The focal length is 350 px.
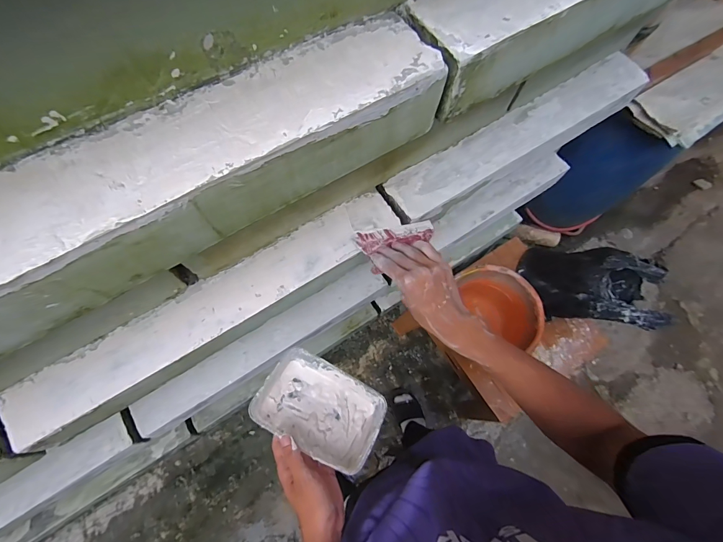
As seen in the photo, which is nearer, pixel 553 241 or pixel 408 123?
pixel 408 123

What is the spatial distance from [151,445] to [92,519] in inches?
26.44

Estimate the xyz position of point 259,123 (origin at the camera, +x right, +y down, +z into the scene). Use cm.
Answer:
(-7.9, -11.4, 26.9)

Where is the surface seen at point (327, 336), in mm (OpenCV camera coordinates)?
(-99, 194, 1024)

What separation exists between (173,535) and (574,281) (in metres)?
1.602

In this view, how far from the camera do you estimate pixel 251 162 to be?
260 mm

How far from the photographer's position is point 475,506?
40.5 centimetres

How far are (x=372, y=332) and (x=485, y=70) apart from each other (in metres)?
1.319

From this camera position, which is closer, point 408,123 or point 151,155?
point 151,155

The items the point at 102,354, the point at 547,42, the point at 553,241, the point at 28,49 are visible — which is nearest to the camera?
the point at 28,49

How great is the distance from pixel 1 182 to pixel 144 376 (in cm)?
30.0

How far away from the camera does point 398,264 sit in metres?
0.456

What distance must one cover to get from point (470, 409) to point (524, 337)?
1.895 ft

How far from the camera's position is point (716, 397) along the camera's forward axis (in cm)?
147.2

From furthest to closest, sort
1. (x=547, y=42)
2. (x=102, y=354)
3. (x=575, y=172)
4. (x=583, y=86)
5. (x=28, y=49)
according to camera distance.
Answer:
(x=575, y=172), (x=583, y=86), (x=102, y=354), (x=547, y=42), (x=28, y=49)

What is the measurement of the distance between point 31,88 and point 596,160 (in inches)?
58.76

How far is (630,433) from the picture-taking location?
399 mm

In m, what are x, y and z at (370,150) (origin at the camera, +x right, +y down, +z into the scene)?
(0.009, -0.117, 0.337)

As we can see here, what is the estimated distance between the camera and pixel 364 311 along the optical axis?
1.086 meters

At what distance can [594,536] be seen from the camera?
0.865ft

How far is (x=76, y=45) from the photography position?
22.3 cm

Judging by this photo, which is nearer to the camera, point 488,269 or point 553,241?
point 488,269

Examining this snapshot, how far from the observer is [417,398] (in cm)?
146.8
